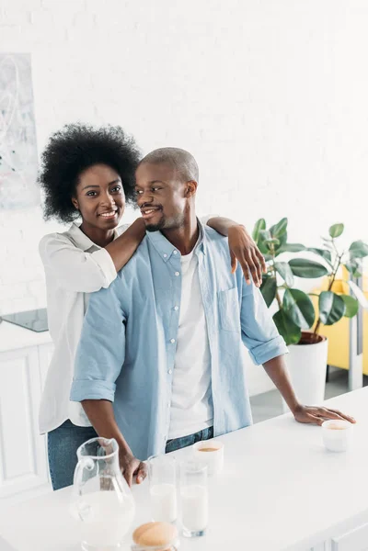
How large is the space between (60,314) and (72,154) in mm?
448

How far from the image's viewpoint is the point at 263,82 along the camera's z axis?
13.5ft

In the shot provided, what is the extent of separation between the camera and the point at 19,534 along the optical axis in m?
1.28

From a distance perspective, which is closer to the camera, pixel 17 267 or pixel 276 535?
pixel 276 535

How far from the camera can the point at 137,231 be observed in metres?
1.75

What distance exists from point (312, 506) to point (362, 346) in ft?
9.93

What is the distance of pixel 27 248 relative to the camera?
339cm

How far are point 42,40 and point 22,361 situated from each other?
1.48 m

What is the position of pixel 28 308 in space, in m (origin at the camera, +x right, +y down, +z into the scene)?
(-0.74, 0.15, 3.43)

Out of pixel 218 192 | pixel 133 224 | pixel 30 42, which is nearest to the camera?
pixel 133 224

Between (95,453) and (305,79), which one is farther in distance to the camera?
(305,79)

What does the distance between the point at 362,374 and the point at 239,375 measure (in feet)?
8.89

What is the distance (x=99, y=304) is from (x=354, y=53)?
11.5ft

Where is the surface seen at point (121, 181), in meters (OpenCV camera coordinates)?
(-0.17, -0.26, 2.00)

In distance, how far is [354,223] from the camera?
480 cm

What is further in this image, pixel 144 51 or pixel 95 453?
pixel 144 51

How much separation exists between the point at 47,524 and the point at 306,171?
3.44 meters

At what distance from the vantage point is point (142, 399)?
167 centimetres

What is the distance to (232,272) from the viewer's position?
1.77 metres

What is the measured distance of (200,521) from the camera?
1.24m

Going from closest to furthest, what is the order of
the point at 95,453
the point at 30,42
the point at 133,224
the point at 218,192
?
the point at 95,453, the point at 133,224, the point at 30,42, the point at 218,192

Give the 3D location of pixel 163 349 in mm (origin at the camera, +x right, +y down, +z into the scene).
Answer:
(-47, 168, 1650)

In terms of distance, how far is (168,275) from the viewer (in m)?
1.70
